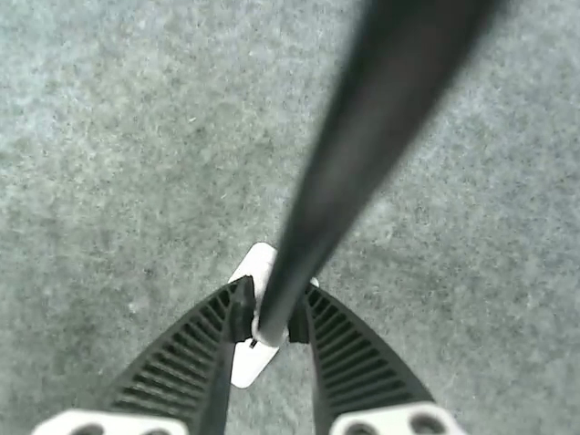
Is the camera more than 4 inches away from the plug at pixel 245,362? yes
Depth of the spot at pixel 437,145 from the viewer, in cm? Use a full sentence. From the viewpoint of this photo, the spot at pixel 437,145 is 16.0 centimeters away.
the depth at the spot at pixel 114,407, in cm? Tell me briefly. The depth of the spot at pixel 114,407 is 8.1 centimeters.
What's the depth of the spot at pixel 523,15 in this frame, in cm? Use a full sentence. The spot at pixel 523,15 appears at a camera distance of 16.0 centimeters.
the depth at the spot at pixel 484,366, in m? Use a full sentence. In camera coordinates, the spot at pixel 484,366 has a depth of 0.158 meters.
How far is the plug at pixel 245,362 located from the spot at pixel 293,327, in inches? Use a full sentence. The distance of the plug at pixel 245,362 from the spot at pixel 293,327 is about 2.0 inches.
